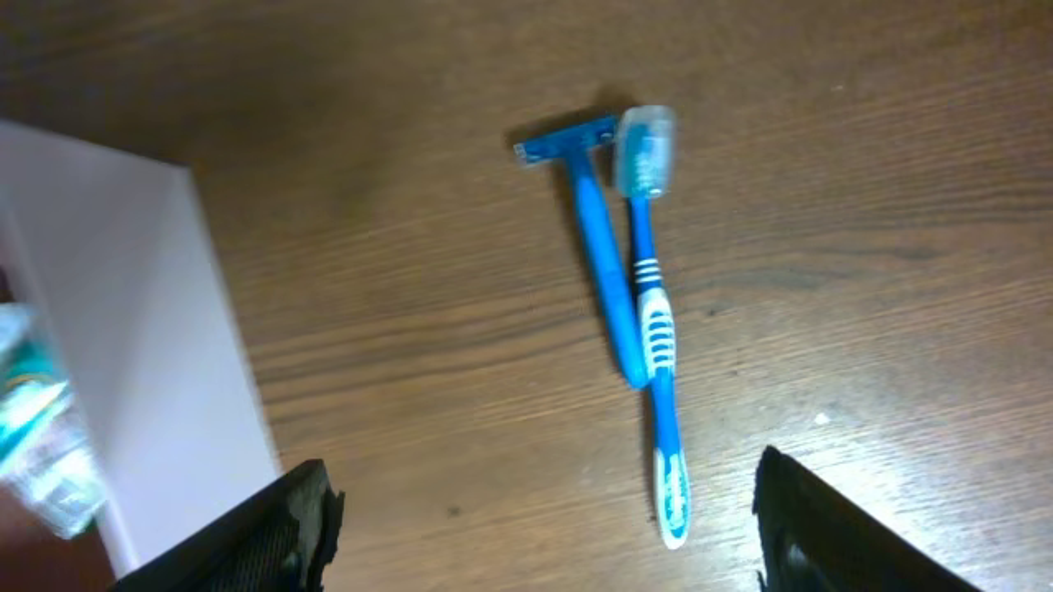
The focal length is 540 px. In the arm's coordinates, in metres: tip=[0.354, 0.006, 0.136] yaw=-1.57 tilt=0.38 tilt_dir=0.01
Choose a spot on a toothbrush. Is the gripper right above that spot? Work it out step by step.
Toothbrush: pixel (645, 129)
Going straight down, the gripper lands at: (523, 359)
Error right in the picture ≈ 0.049 m
Error up in the picture ≈ 0.097 m
Picture right, in the arm's axes = (cos(yaw), sin(yaw)) = (cos(-1.57), sin(-1.57)) = (0.001, -1.000)
Picture up, in the arm's axes = (-sin(yaw), cos(yaw)) = (1.000, 0.001)
Move = error right * picture right + error up * picture up = 0.049 * (0.001, -1.000) + 0.097 * (1.000, 0.001) = (0.097, -0.049) m
Target = tip + move = (0.354, 0.006) + (0.097, -0.049) = (0.451, -0.043) m
Length of the move = sqrt(0.097^2 + (-0.049)^2) = 0.109 m
Lined up (within 0.02 m)? 0.109 >= 0.02, so no
